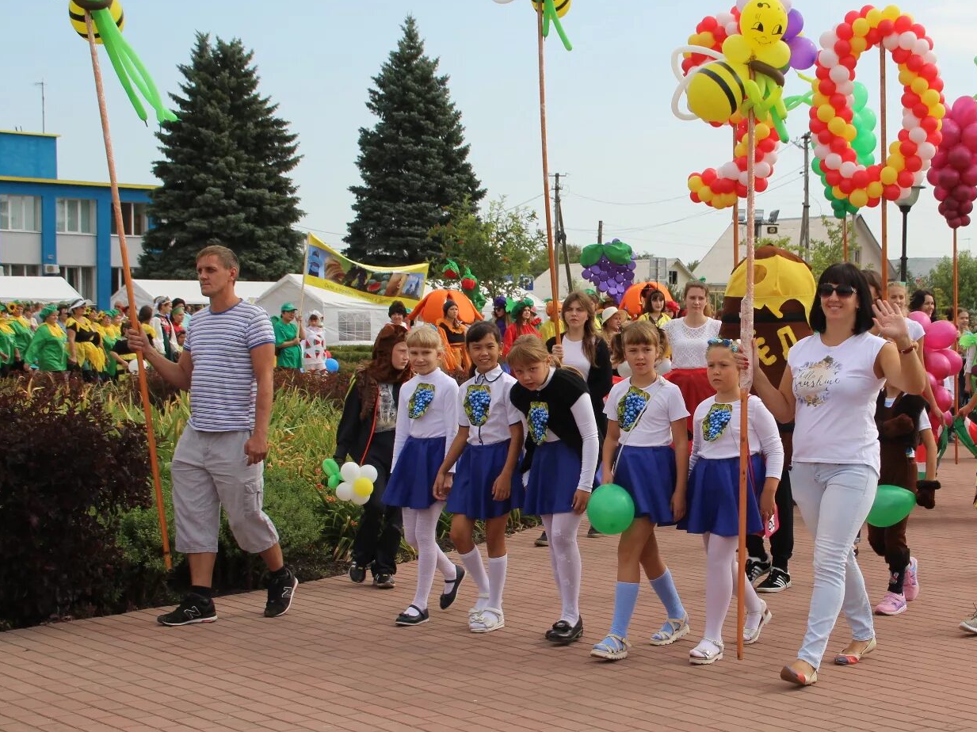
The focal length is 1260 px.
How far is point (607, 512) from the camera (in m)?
5.840
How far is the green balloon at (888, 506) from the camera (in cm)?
623.4
